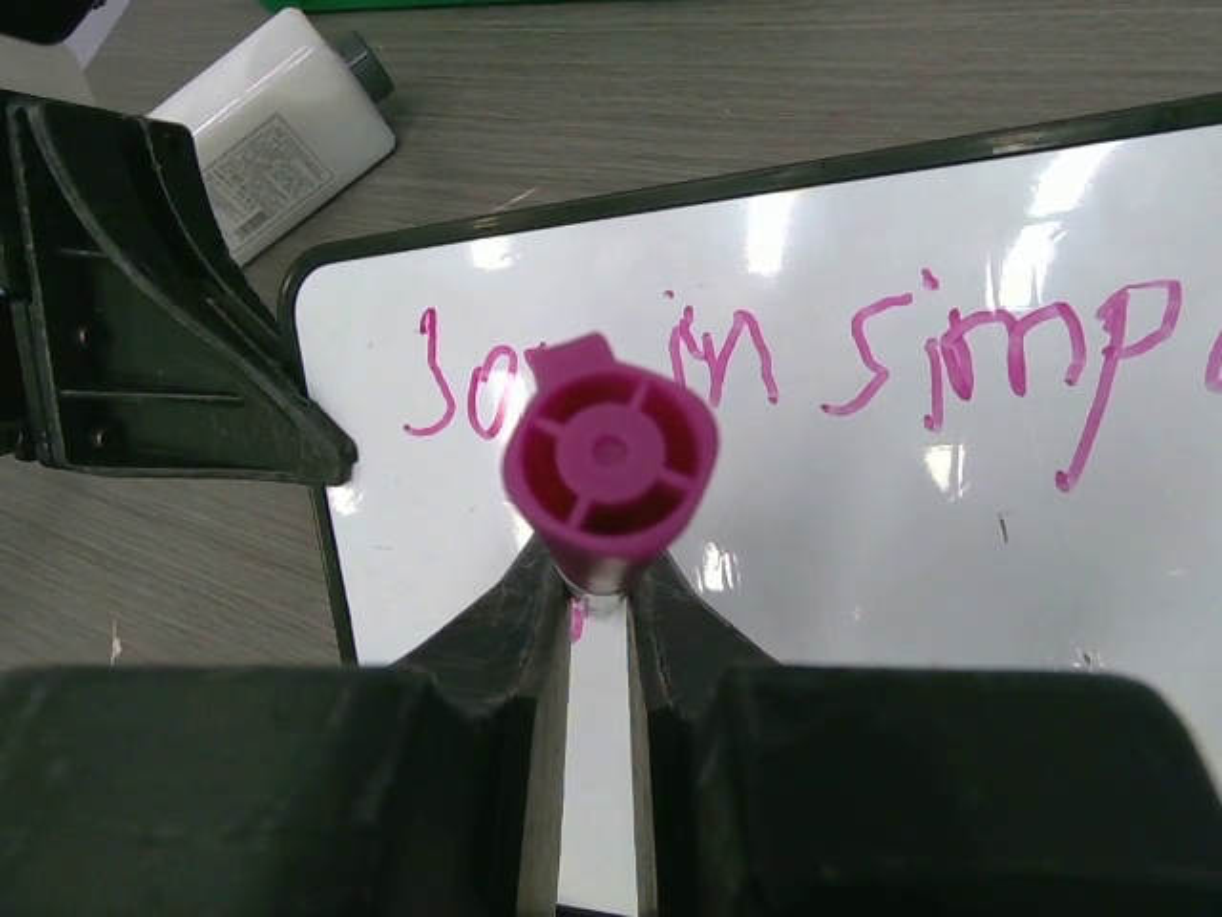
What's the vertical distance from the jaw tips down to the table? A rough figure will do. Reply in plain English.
The tool tip's height over the table is 138 millimeters.
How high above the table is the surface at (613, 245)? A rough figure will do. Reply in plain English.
Measured up from the table, the surface at (613, 245) is at 134 millimeters.
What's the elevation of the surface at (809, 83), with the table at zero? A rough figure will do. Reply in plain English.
Measured up from the table, the surface at (809, 83) is at 0 millimeters.
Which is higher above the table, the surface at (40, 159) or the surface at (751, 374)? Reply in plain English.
The one that's higher is the surface at (40, 159).
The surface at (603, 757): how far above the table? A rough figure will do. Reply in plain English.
Relative to the table, the height of the surface at (603, 757) is 55 millimeters.
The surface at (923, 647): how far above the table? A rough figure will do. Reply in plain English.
Measured up from the table, the surface at (923, 647) is at 82 millimeters.
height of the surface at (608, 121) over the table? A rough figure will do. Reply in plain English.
Relative to the table, the height of the surface at (608, 121) is 0 millimeters.
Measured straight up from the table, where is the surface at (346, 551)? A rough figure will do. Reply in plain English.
Relative to the table, the height of the surface at (346, 551) is 88 millimeters.
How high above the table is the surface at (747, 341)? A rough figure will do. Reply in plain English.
Relative to the table, the height of the surface at (747, 341) is 121 millimeters.
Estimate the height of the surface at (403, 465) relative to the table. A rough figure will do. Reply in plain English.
Relative to the table, the height of the surface at (403, 465) is 103 millimeters.
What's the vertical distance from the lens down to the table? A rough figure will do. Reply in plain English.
The camera is 276 millimeters above the table.
